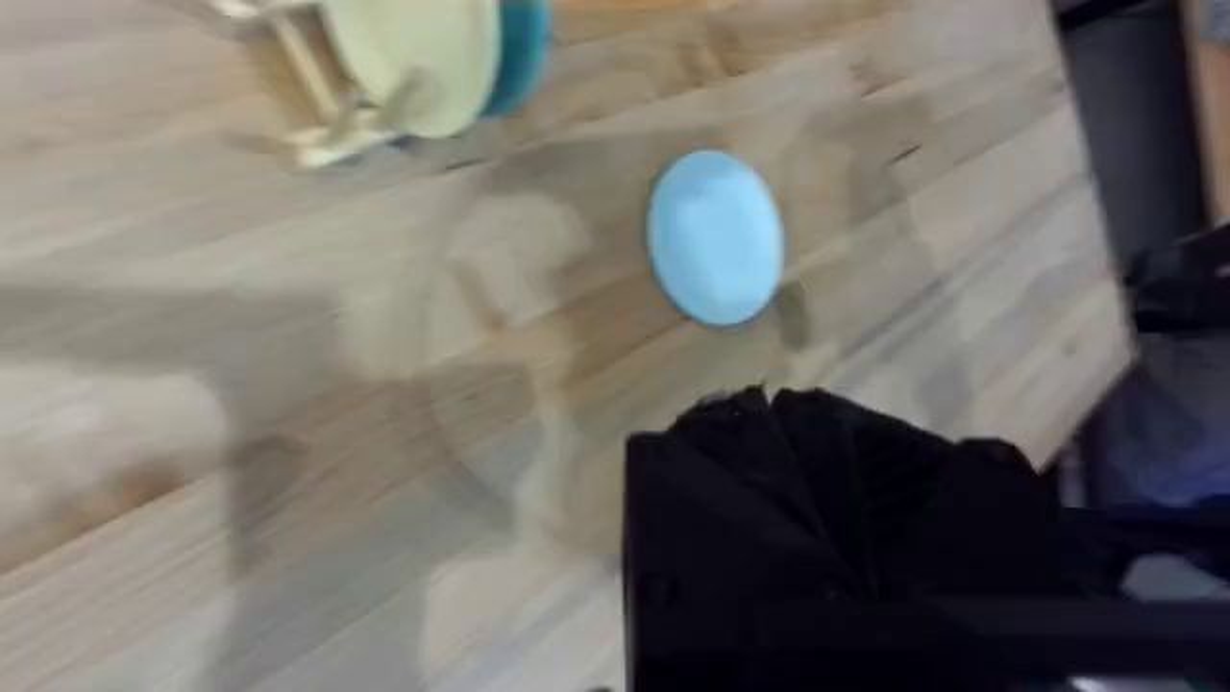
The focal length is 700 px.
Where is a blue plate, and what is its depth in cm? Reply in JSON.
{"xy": [715, 220], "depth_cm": 46.1}
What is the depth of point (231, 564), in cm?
29.8
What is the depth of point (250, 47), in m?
0.319
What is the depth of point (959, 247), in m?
0.633
